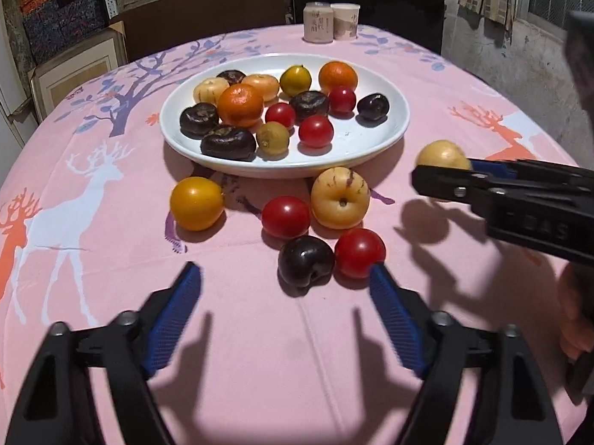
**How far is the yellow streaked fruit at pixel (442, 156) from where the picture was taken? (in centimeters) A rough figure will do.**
14 centimeters.

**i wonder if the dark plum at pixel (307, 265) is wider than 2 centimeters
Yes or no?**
Yes.

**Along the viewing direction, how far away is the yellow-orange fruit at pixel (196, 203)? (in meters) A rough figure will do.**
0.16 meters.

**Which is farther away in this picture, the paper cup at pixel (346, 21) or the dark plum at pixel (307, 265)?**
The paper cup.

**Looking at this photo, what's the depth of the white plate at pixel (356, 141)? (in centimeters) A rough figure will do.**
23 centimeters.

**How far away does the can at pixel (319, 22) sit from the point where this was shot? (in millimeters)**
450 millimeters.

